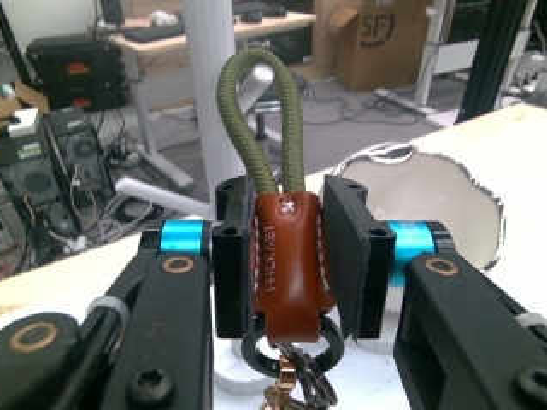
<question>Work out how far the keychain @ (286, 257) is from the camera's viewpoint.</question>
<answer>The keychain @ (286, 257) sits about 9.6 cm away.</answer>
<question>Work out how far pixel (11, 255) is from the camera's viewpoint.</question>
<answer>Pixel (11, 255) sits about 129.5 cm away.</answer>
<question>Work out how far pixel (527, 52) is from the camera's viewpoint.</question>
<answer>Pixel (527, 52) sits about 330.0 cm away.</answer>
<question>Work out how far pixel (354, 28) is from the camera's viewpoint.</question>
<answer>Pixel (354, 28) sits about 246.0 cm away.</answer>
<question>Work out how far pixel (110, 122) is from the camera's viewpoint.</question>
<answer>Pixel (110, 122) sits about 215.0 cm away.</answer>
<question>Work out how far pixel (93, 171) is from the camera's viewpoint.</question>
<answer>Pixel (93, 171) sits about 148.9 cm away.</answer>
